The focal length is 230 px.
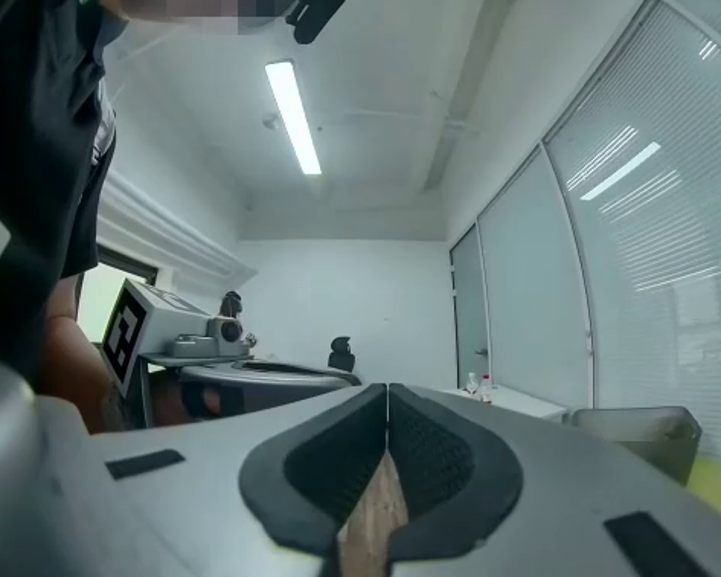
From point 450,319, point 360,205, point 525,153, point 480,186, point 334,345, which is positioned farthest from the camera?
point 360,205

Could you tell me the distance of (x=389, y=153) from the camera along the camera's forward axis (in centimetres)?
273.0

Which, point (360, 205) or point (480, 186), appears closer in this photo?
point (480, 186)

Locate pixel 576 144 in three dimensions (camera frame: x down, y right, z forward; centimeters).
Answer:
(-76.5, 115.2, 78.0)

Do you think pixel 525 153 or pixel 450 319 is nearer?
pixel 525 153

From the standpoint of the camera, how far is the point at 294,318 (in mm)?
3062

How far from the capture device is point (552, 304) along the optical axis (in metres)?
1.105

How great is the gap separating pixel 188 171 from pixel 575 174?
3.438 m

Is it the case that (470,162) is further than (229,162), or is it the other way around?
(229,162)

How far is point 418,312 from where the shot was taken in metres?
2.966

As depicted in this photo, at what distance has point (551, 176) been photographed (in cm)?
101.8

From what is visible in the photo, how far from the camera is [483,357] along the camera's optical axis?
6.607ft

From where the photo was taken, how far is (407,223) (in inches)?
127.45

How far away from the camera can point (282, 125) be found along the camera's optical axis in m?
1.721

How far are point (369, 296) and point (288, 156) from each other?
2.123 metres

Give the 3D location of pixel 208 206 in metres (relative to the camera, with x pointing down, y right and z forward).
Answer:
(-0.993, -1.959, 2.581)

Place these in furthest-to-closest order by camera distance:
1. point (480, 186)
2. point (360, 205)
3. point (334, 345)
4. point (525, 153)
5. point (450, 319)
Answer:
point (360, 205) > point (450, 319) > point (334, 345) > point (480, 186) > point (525, 153)

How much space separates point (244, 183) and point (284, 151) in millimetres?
975

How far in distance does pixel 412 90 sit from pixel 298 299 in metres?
2.845

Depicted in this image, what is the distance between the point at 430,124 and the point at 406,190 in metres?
1.343

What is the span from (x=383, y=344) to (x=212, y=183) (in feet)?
9.926

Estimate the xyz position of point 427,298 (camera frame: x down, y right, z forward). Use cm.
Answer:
(14.0, 89.3, 299.1)

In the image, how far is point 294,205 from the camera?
3419 mm
